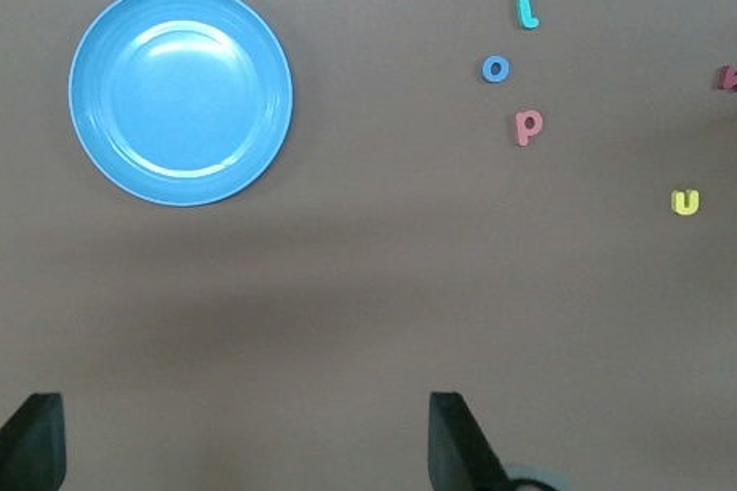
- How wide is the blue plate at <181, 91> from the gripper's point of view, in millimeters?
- Around 196 mm across.
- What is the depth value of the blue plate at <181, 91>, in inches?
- That's 22.2 in.
